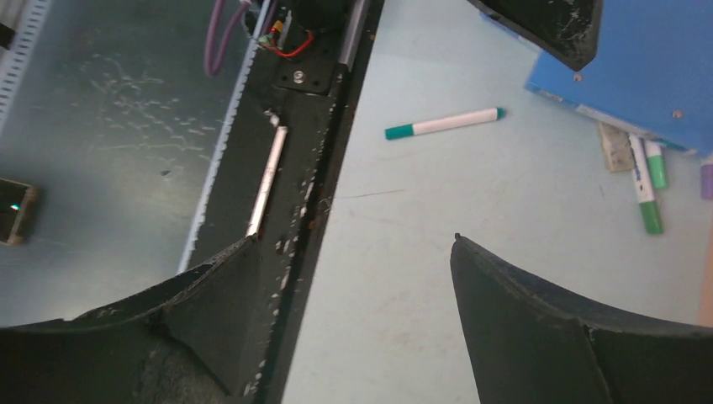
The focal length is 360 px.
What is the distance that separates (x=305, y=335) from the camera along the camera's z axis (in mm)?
377

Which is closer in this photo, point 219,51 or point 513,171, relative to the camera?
point 513,171

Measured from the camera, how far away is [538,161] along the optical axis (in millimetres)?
363

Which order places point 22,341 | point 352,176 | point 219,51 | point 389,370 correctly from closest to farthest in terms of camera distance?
point 22,341, point 389,370, point 352,176, point 219,51

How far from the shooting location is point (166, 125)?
1.473ft

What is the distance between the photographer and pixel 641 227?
1.102ft

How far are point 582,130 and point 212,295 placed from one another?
15.11 inches

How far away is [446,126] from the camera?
380 mm

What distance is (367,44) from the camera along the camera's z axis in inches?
16.69

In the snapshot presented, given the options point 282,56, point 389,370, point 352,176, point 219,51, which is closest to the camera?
point 389,370

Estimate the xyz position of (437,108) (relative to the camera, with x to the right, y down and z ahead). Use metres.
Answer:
(0.084, -0.101, 0.392)

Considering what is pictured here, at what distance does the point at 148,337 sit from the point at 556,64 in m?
0.379

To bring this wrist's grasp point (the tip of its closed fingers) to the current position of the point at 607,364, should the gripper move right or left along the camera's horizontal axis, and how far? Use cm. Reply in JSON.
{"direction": "right", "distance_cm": 4.1}

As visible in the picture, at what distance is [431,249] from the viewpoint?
0.368m

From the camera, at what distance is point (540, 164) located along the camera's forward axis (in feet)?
1.189

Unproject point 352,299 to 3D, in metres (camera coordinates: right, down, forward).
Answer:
(-0.007, 0.100, 0.375)

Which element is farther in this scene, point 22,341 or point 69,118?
point 69,118

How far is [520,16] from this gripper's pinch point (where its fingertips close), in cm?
14.4

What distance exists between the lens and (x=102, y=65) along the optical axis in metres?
0.486

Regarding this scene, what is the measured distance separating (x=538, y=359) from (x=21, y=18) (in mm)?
763

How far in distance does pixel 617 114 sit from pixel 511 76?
4.29 inches

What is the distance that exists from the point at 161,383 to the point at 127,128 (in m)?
0.482

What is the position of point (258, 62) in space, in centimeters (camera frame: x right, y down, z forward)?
(-12.2, -16.9, 43.8)

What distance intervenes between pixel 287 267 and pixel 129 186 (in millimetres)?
231

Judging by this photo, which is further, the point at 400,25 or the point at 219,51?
the point at 219,51

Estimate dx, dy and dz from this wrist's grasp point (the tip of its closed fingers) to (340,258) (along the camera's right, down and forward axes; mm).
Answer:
(-18, 43, 235)

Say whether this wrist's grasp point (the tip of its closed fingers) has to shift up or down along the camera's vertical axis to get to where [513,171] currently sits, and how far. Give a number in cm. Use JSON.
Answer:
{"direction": "up", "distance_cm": 4.8}
